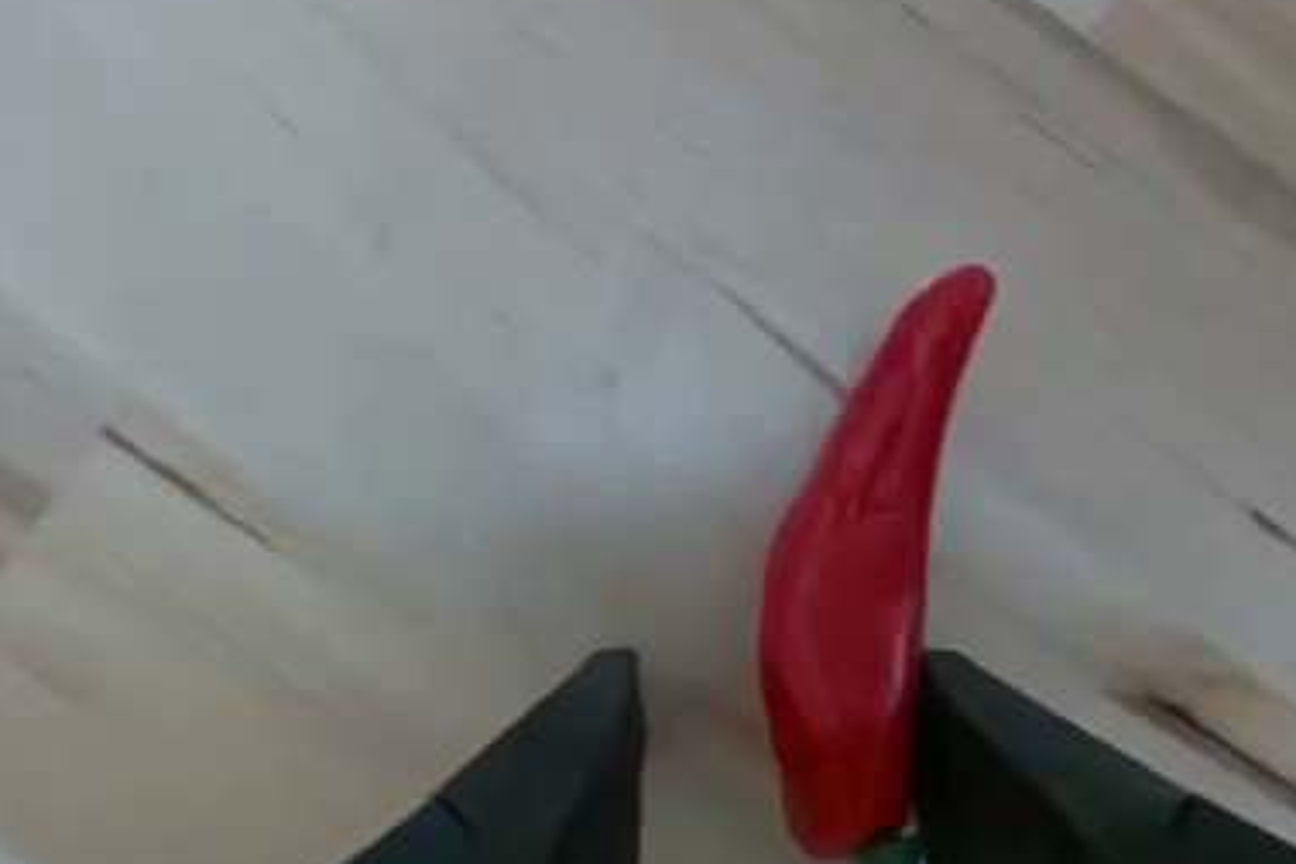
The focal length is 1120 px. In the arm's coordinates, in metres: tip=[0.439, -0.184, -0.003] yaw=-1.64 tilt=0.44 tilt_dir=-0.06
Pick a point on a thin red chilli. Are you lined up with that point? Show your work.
Thin red chilli: at (862, 581)
Where the gripper would land: (775, 706)
Error right in the image: about 0.006 m
Error up in the image: about 0.012 m
Image right, in the arm's axes = (cos(yaw), sin(yaw)) = (cos(-1.64), sin(-1.64)) = (-0.069, -0.998)
Image up, in the arm's axes = (-sin(yaw), cos(yaw)) = (0.998, -0.069)
Move = error right * image right + error up * image up = 0.006 * (-0.069, -0.998) + 0.012 * (0.998, -0.069) = (0.012, -0.007) m
Target = tip + move = (0.439, -0.184) + (0.012, -0.007) = (0.451, -0.191) m
Distance to move = sqrt(0.012^2 + (-0.007)^2) = 0.014 m
Lined up (within 0.02 m)? 0.014 < 0.02, so yes
